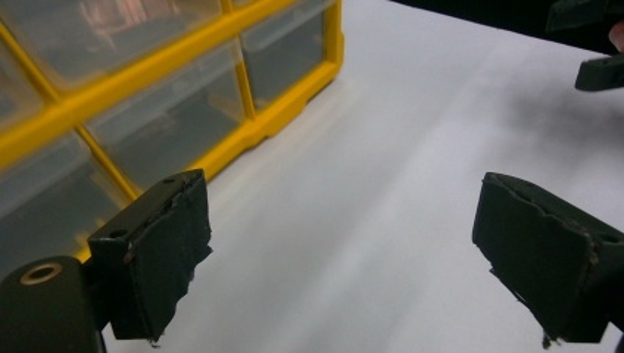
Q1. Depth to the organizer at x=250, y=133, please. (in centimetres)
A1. 28.8 centimetres

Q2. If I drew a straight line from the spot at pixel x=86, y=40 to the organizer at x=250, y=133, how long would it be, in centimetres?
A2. 14.2 centimetres

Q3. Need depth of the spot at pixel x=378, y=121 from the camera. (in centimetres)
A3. 32.8 centimetres

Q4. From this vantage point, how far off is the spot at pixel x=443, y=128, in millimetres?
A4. 319 millimetres

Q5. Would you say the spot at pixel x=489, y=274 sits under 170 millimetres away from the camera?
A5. No

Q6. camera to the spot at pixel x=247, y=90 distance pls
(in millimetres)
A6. 270 millimetres

